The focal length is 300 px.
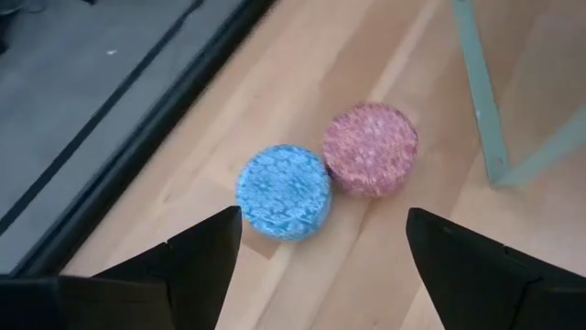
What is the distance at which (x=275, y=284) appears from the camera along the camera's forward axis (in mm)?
204

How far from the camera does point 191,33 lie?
1.622 m

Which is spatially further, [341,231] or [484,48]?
[484,48]

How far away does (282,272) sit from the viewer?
20.7cm

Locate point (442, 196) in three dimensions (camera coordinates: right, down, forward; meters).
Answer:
(0.104, 0.020, 0.209)

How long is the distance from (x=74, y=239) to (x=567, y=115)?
0.392 m

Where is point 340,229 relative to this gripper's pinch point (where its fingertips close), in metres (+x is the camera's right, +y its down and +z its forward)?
(0.022, 0.025, 0.102)

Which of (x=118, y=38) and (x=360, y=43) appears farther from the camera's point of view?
(x=118, y=38)

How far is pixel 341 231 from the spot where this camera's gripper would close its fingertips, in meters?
0.107

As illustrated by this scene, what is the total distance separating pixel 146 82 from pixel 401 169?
5.376 feet

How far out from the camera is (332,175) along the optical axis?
0.201 m

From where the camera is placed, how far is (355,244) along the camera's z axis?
20.6cm

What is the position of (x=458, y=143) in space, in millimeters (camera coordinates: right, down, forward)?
(123, -19, 223)

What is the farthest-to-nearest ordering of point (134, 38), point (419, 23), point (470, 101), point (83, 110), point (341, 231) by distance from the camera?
point (134, 38), point (83, 110), point (419, 23), point (470, 101), point (341, 231)

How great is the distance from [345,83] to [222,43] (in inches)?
4.98

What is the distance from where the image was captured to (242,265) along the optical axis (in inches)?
8.41

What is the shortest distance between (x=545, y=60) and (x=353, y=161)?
190mm

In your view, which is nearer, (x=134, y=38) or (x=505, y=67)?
(x=505, y=67)

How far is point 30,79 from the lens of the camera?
1.695 meters

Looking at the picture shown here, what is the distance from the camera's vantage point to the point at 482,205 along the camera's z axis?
0.202 m

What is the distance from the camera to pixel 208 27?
5.310 feet

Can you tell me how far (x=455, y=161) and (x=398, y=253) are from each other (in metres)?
0.081

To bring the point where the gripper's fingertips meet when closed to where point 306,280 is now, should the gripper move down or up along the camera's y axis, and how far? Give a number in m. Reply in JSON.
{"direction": "down", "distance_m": 0.058}

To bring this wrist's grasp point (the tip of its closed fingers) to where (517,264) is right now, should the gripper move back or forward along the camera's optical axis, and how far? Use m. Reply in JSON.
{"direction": "back", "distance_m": 0.045}

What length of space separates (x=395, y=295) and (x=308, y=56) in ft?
0.713

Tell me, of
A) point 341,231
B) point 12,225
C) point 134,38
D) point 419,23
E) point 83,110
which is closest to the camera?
point 341,231

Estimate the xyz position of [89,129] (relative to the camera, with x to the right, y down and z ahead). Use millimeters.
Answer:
(-1024, -191, 1457)
